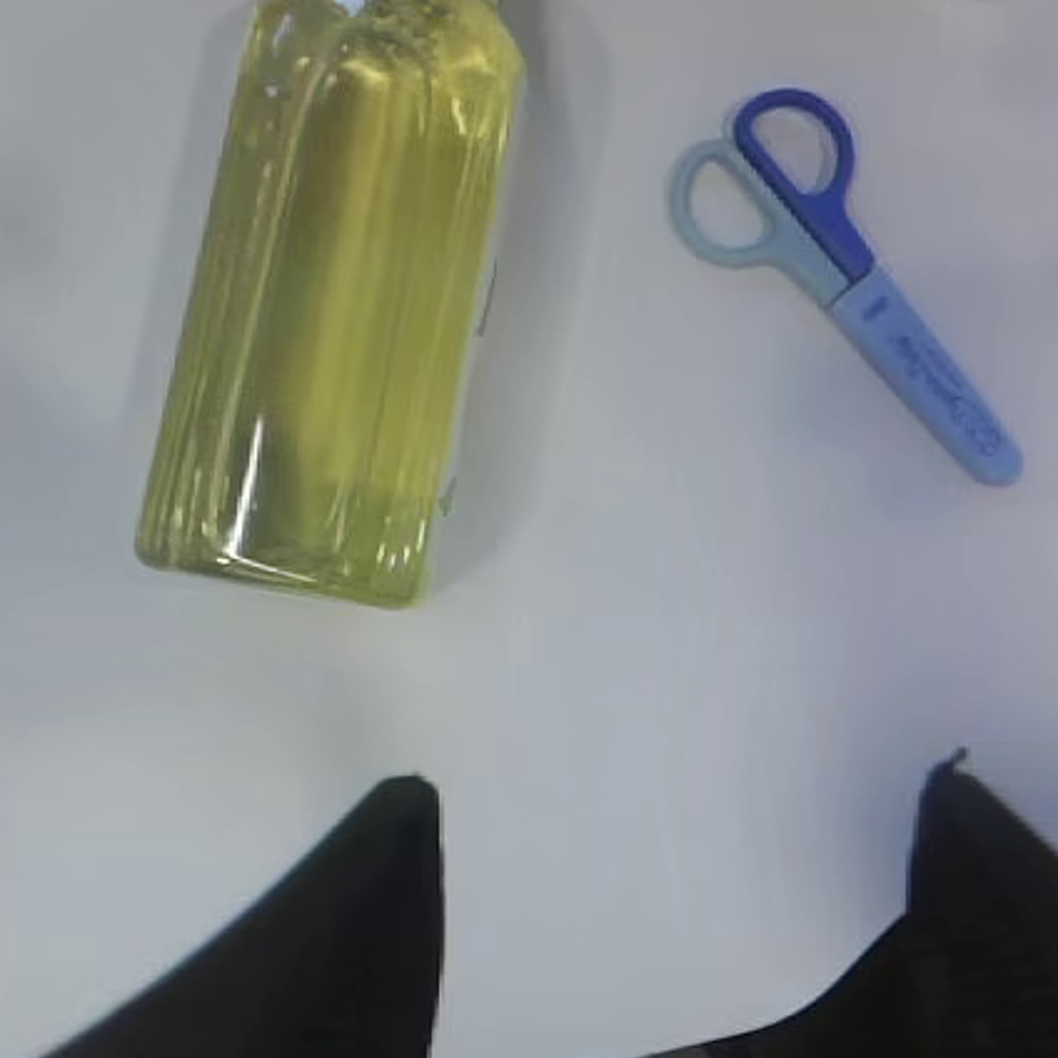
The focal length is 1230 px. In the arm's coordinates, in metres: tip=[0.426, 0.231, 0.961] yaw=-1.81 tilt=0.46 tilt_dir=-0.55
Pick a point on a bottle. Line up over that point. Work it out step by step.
Bottle: pixel (345, 288)
Where the gripper would land: (555, 713)
Gap right in the image: about -0.048 m
Gap up in the image: about 0.092 m
Image right, in the arm's axes = (cos(yaw), sin(yaw)) = (cos(-1.81), sin(-1.81)) = (-0.237, -0.972)
Image up, in the arm's axes = (-sin(yaw), cos(yaw)) = (0.972, -0.237)
Move = gap right * image right + gap up * image up = -0.048 * (-0.237, -0.972) + 0.092 * (0.972, -0.237) = (0.101, 0.025) m
Target = tip + move = (0.426, 0.231) + (0.101, 0.025) = (0.527, 0.256) m
Length of the move = sqrt(0.101^2 + 0.025^2) = 0.104 m
Lined up before the move (within 0.02 m)? 0.104 >= 0.02, so no
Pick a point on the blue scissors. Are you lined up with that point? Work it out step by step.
Blue scissors: pixel (844, 278)
Where the gripper would land: (555, 713)
Gap right in the image: about 0.074 m
Gap up in the image: about 0.114 m
Image right, in the arm's axes = (cos(yaw), sin(yaw)) = (cos(-1.81), sin(-1.81)) = (-0.237, -0.972)
Image up, in the arm's axes = (-sin(yaw), cos(yaw)) = (0.972, -0.237)
Move = gap right * image right + gap up * image up = 0.074 * (-0.237, -0.972) + 0.114 * (0.972, -0.237) = (0.093, -0.099) m
Target = tip + move = (0.426, 0.231) + (0.093, -0.099) = (0.519, 0.132) m
Length of the move = sqrt(0.093^2 + (-0.099)^2) = 0.136 m
Lined up (within 0.02 m)? 0.136 >= 0.02, so no
